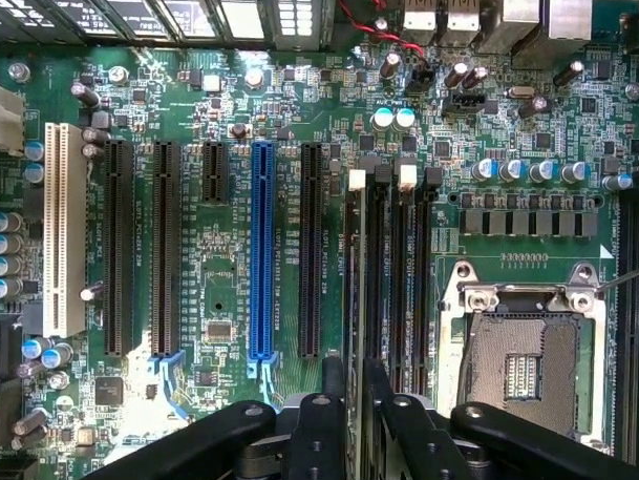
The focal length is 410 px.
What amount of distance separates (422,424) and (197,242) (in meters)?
0.122

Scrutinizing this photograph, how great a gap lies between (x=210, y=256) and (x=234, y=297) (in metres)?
0.021

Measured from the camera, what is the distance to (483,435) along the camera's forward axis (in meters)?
0.092

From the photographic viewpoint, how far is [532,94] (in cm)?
18.1

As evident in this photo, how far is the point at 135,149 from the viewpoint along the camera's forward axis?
0.179 meters

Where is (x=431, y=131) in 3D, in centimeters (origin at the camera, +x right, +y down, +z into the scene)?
(4.9, -4.8, 18.2)

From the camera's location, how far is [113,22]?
0.162m

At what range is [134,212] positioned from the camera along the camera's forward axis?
17.8 centimetres

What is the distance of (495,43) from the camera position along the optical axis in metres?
0.173

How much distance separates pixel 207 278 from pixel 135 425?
2.82 inches

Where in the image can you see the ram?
(356, 336)

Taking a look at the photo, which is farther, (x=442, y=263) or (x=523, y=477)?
(x=442, y=263)

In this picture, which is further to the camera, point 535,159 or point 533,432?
point 535,159

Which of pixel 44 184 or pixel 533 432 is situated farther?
pixel 44 184

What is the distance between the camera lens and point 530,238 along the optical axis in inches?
7.20

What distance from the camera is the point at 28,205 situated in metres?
0.174

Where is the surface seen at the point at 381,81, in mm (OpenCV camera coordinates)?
(27, -70, 182)

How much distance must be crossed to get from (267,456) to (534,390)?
14.1cm
